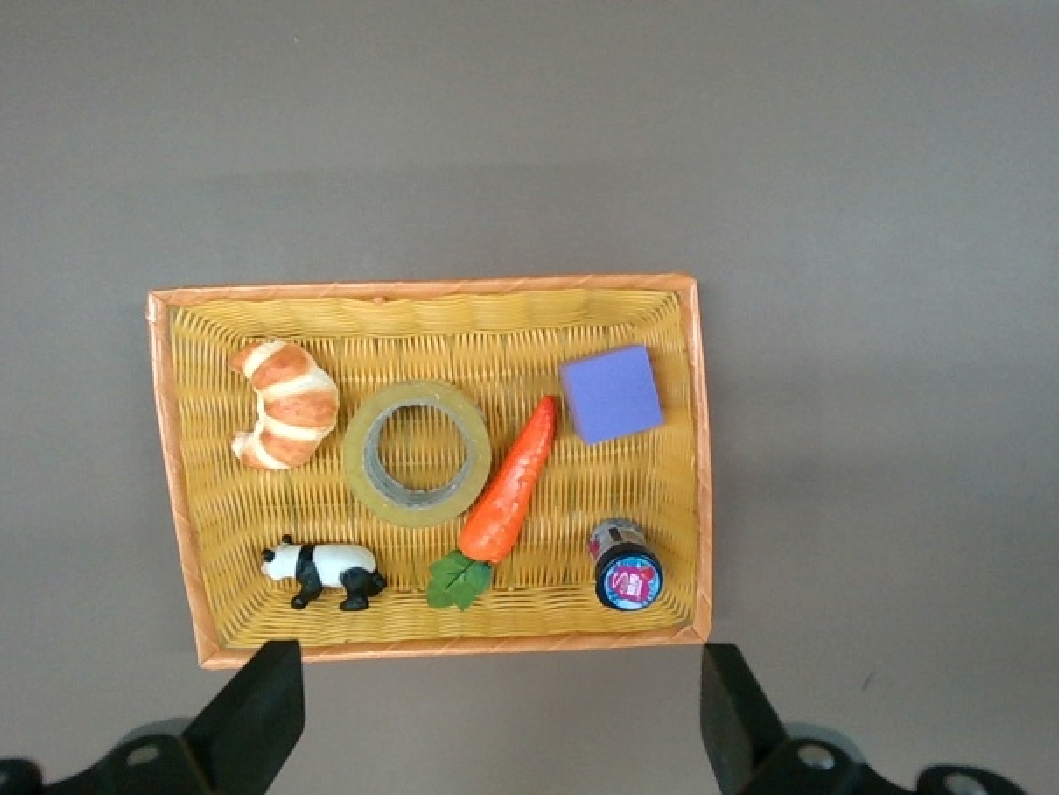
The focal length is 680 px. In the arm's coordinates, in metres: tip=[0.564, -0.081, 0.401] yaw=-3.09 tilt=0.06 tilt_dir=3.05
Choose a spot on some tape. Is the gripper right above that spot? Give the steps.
Tape: pixel (405, 506)
Going straight down, the gripper lands at: (505, 461)
Error right in the picture ≈ -0.078 m
Error up in the picture ≈ -0.030 m
Picture right, in the arm's axes = (cos(yaw), sin(yaw)) = (cos(-3.09), sin(-3.09)) = (-0.999, -0.052)
Picture up, in the arm's axes = (-sin(yaw), cos(yaw)) = (0.052, -0.999)
Move = error right × picture right + error up × picture up = -0.078 × (-0.999, -0.052) + (-0.030) × (0.052, -0.999) = (0.076, 0.034) m
New position = tip + move = (0.564, -0.081) + (0.076, 0.034) = (0.640, -0.047) m
Distance to move = √(0.076² + 0.034²) = 0.083 m
Lined up (within 0.02 m)? 0.083 ≥ 0.02, so no
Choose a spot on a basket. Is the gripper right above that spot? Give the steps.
Basket: pixel (490, 337)
Going straight down, the gripper lands at: (505, 461)
Error right in the picture ≈ -0.009 m
Error up in the picture ≈ 0.099 m
Picture right, in the arm's axes = (cos(yaw), sin(yaw)) = (cos(-3.09), sin(-3.09)) = (-0.999, -0.052)
Picture up, in the arm's axes = (-sin(yaw), cos(yaw)) = (0.052, -0.999)
Move = error right × picture right + error up × picture up = -0.009 × (-0.999, -0.052) + 0.099 × (0.052, -0.999) = (0.014, -0.098) m
New position = tip + move = (0.564, -0.081) + (0.014, -0.098) = (0.578, -0.179) m
Distance to move = √(0.014² + (-0.098)²) = 0.099 m
Lined up (within 0.02 m)? 0.099 ≥ 0.02, so no
